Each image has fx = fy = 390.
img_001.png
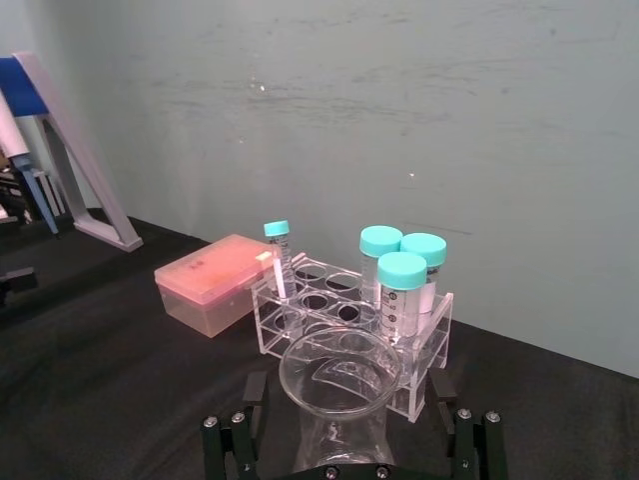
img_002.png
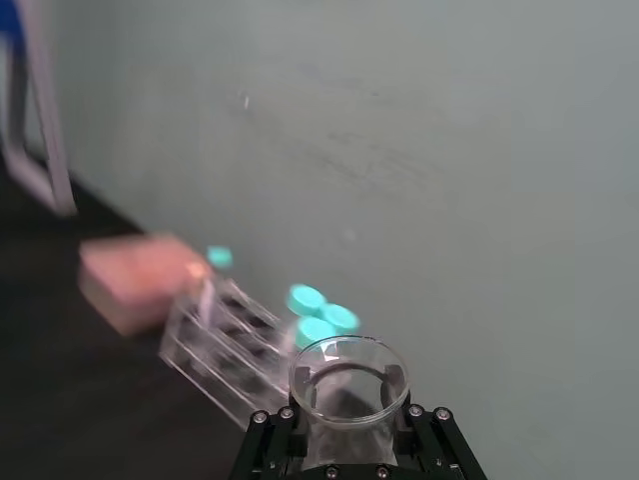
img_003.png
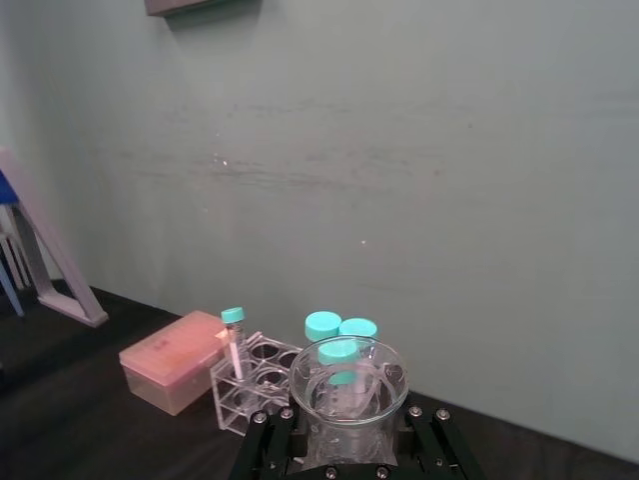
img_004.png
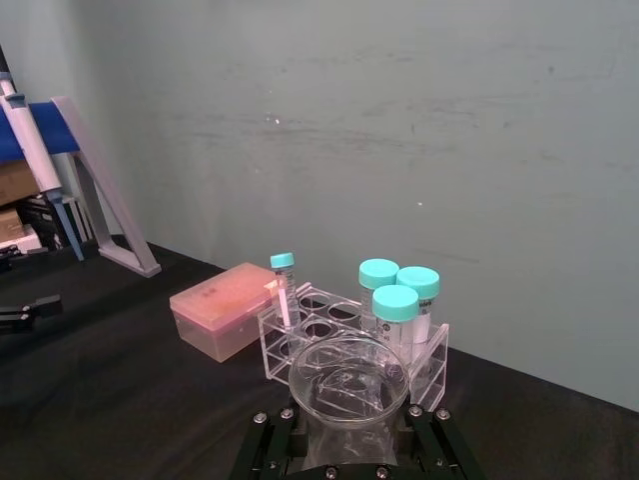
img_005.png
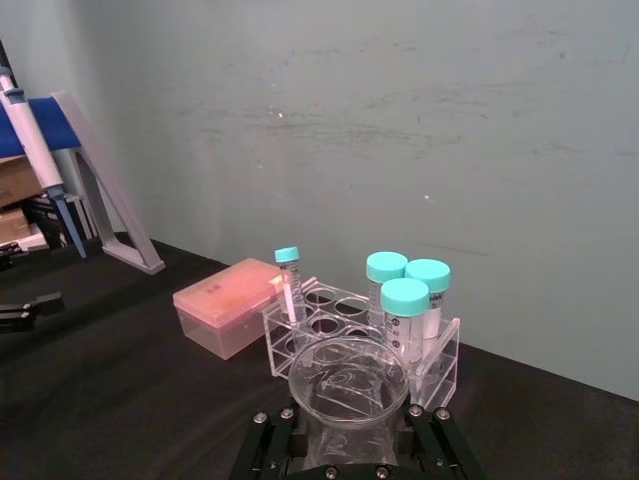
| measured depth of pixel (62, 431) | 34.5 centimetres |
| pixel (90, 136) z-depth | 55.2 centimetres |
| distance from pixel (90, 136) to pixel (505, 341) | 74.0 centimetres |
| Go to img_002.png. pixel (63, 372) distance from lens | 34.4 centimetres |
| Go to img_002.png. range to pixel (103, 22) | 100.3 centimetres |
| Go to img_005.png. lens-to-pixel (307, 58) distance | 72.4 centimetres |
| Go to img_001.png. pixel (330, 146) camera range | 74.4 centimetres |
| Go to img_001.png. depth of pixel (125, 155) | 118.5 centimetres |
